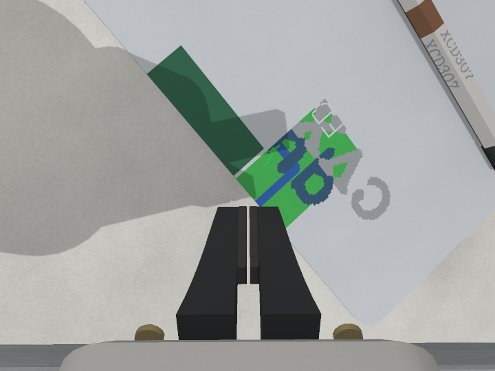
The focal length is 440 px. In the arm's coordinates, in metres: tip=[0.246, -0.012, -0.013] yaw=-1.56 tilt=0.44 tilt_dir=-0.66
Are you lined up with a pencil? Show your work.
Pencil: at (453, 71)
Where the gripper would land: (239, 207)
Offset right in the picture ≈ 0.070 m
Offset up in the picture ≈ 0.043 m
Picture right, in the arm's axes = (cos(yaw), sin(yaw)) = (cos(-1.56), sin(-1.56)) = (0.011, -1.000)
Picture up, in the arm's axes = (-sin(yaw), cos(yaw)) = (1.000, 0.011)
Move = offset right × picture right + offset up × picture up = 0.070 × (0.011, -1.000) + 0.043 × (1.000, 0.011) = (0.044, -0.070) m
New position = tip + move = (0.246, -0.012) + (0.044, -0.070) = (0.290, -0.082) m
Length of the move = √(0.044² + (-0.070)²) = 0.083 m
Lined up (within 0.02 m)? 0.083 ≥ 0.02, so no
